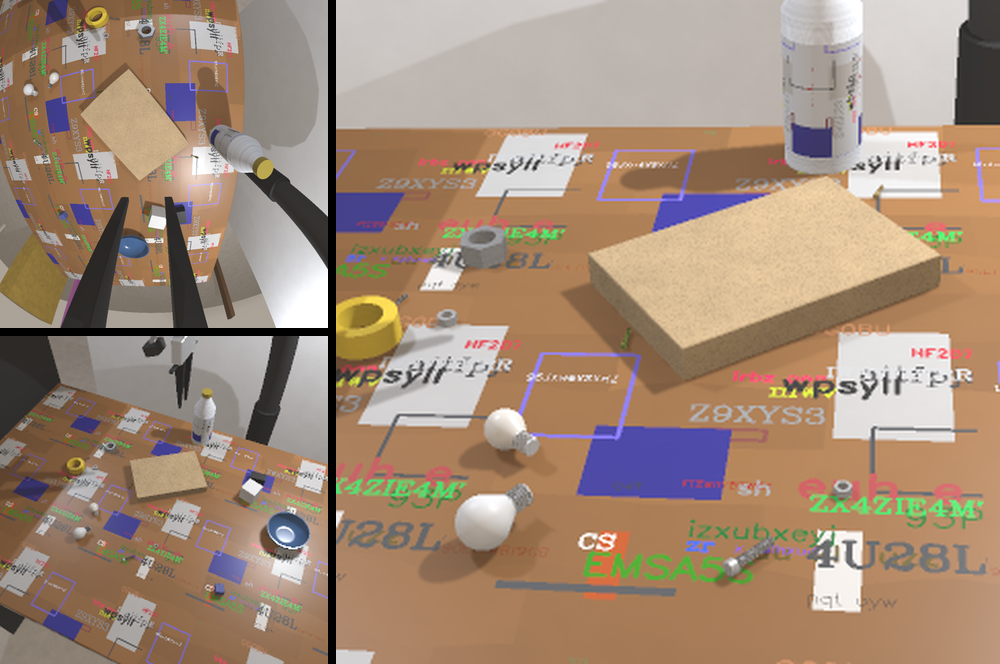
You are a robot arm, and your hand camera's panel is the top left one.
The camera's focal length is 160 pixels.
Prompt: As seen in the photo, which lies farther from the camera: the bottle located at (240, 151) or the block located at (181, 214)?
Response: I'd go with the block.

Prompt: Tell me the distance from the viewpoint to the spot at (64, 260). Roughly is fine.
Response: It's 56 centimetres away.

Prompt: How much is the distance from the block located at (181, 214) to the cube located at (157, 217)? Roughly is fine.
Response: Roughly 7 centimetres.

